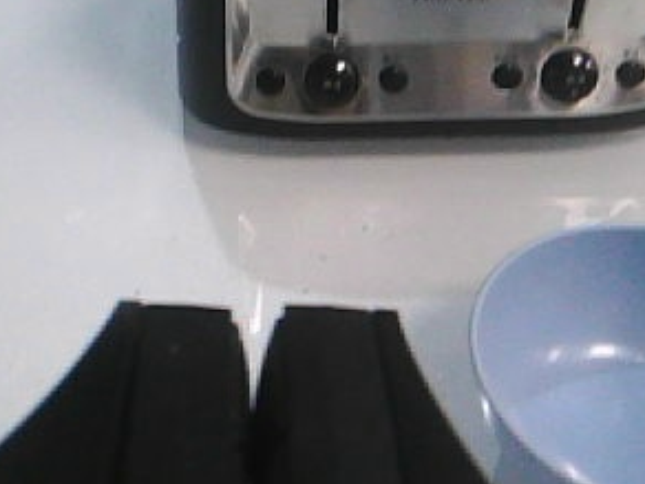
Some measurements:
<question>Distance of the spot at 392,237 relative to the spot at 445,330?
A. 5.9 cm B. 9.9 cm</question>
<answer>A</answer>
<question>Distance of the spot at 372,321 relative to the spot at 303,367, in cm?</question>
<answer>1.3 cm.</answer>
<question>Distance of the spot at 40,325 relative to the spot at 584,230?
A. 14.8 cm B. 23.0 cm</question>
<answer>B</answer>
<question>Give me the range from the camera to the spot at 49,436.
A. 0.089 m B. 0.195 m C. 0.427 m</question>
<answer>A</answer>
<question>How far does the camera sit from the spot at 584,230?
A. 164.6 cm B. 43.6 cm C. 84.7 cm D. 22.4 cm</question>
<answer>B</answer>
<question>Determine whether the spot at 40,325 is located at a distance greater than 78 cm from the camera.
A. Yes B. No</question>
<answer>B</answer>
